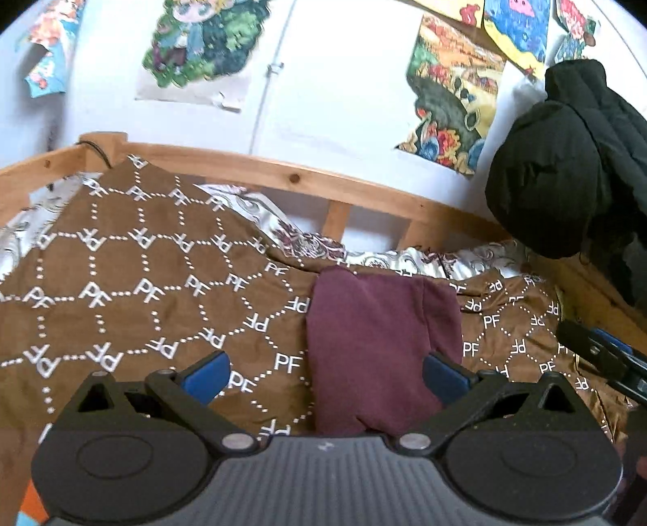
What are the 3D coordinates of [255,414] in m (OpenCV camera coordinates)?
(-0.072, 0.158, 0.285)

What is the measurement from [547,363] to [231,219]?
0.60 m

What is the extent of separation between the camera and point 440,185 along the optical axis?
2.313 feet

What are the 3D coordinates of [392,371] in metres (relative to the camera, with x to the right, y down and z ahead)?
(0.078, 0.123, 0.322)

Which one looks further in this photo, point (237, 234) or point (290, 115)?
point (290, 115)

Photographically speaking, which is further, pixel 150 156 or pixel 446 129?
pixel 446 129

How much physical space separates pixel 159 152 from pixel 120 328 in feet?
1.32

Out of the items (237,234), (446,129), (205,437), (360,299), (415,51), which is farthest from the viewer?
(446,129)

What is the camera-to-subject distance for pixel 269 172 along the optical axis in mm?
576

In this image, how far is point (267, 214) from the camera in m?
0.59

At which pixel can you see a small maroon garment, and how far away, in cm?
(381, 348), 35.5 cm

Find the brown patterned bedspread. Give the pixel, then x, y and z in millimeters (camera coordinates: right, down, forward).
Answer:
(132, 283), at (-228, 21, 310)

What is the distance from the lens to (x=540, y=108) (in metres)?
0.43

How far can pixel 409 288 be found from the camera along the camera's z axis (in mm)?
419

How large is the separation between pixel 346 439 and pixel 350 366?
279 mm

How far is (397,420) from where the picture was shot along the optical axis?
263mm

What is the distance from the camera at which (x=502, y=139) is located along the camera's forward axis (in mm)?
664

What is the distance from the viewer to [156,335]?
0.985ft

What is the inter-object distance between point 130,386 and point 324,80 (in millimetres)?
653
